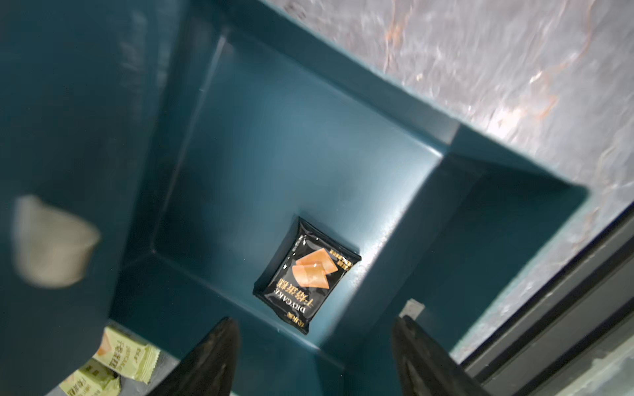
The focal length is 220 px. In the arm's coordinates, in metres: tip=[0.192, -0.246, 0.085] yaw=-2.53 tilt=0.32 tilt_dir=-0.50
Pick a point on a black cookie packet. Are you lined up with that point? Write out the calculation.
Black cookie packet: pixel (313, 267)
Where the gripper would land: (328, 259)
Error right in the image ≈ -0.010 m
Error up in the image ≈ -0.006 m
Image right, in the arm's axes = (cos(yaw), sin(yaw)) = (cos(-2.53), sin(-2.53)) = (-0.819, -0.574)
Image up, in the arm's axes = (-sin(yaw), cos(yaw)) = (0.574, -0.819)
Move = error right × image right + error up × image up = -0.010 × (-0.819, -0.574) + (-0.006) × (0.574, -0.819) = (0.005, 0.011) m
New position = tip + move = (0.192, -0.246) + (0.005, 0.011) = (0.197, -0.235) m
Length of the move = √(0.005² + 0.011²) = 0.012 m
Lined up (within 0.02 m)? 0.012 < 0.02, so yes
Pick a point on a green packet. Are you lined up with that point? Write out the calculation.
Green packet: pixel (128, 356)
Where the gripper would land: (328, 259)
Error right in the image ≈ -0.190 m
Error up in the image ≈ -0.107 m
Image right, in the arm's axes = (cos(yaw), sin(yaw)) = (cos(-2.53), sin(-2.53)) = (-0.819, -0.574)
Image up, in the arm's axes = (-sin(yaw), cos(yaw)) = (0.574, -0.819)
Move = error right × image right + error up × image up = -0.190 × (-0.819, -0.574) + (-0.107) × (0.574, -0.819) = (0.094, 0.197) m
New position = tip + move = (0.192, -0.246) + (0.094, 0.197) = (0.286, -0.049) m
Length of the move = √(0.094² + 0.197²) = 0.218 m
Lined up (within 0.02 m)? 0.218 ≥ 0.02, so no
